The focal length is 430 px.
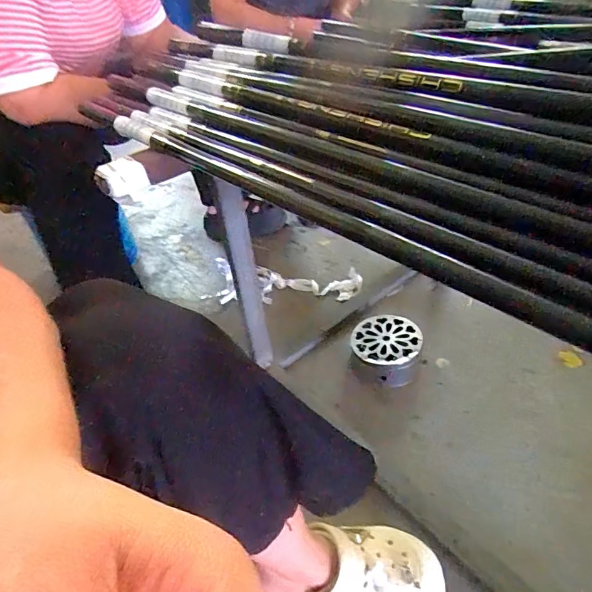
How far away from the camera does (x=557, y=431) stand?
28.26 inches

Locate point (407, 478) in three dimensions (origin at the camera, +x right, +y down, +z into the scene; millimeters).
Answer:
(172, 281, 671)

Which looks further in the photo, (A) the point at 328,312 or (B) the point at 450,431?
(A) the point at 328,312

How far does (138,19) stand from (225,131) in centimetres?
68.4

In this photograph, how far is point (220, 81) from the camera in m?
0.47

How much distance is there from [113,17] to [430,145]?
78.1cm

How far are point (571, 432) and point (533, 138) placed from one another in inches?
24.65

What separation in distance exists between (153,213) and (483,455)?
112.3 cm

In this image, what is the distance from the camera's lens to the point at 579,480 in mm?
659

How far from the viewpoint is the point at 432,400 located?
0.79 meters

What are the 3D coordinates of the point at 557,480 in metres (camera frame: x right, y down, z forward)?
(0.403, 0.284, 0.665)

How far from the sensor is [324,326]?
3.158 ft

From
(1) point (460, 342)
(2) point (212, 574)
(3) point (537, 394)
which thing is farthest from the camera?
(1) point (460, 342)

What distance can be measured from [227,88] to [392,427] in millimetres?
577

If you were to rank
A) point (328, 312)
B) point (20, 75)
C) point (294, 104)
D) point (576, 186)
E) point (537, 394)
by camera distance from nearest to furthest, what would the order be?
point (576, 186) < point (294, 104) < point (20, 75) < point (537, 394) < point (328, 312)

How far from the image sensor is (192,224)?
1337 millimetres

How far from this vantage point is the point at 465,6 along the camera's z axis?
0.76 m

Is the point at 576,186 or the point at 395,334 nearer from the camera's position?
the point at 576,186

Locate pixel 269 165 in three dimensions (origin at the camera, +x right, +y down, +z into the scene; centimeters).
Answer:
(-2.2, -11.1, 36.5)

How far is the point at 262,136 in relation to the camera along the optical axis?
39.9 centimetres

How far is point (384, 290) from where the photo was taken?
1.00 metres

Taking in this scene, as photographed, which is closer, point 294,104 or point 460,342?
point 294,104

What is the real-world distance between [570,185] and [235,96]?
0.33 meters
